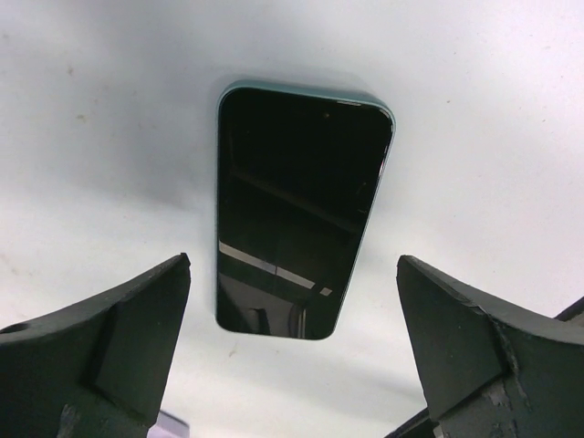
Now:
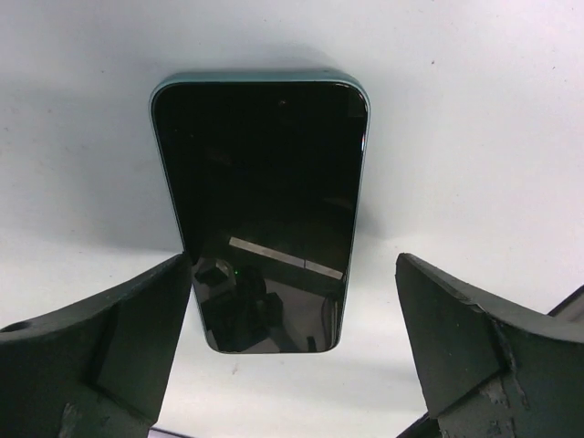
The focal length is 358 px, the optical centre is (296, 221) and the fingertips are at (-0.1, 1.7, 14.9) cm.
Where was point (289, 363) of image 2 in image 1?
[283, 353]
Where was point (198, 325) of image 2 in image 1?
[210, 300]
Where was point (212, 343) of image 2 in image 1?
[219, 318]
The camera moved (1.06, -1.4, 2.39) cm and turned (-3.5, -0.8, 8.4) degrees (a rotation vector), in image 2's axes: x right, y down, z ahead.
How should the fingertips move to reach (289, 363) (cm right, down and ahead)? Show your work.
Same point in image 1: (283, 353)
Lens distortion: small
Without the rotation = (283, 353) rotated by (3.5, 0.8, -8.4) degrees = (306, 329)
Parallax in y = 329 - 363 = -34 px
Pixels from centre = 329 - 221 = 108 px
Depth = (focal length × move down - pixels from centre × move ahead) / parallax = (358 × (-1.4) - 108 × 2.39) / (-34) = (-501.2 - 258.12) / (-34) = -759.32 / (-34) = 22.3 cm
Right of the camera = (x - centre x) × depth / focal length = (289 - 296) × 22.3 / 358 = -0.4 cm
Down from the camera = (y - centre y) × depth / focal length = (363 - 221) × 22.3 / 358 = 8.8 cm
Offset = (right, down, depth) - fingertips = (-0.4, 8.8, 22.3) - (-0.1, 1.7, 14.9) = (-0.3, 7.1, 7.4) cm
Between the fingers? no
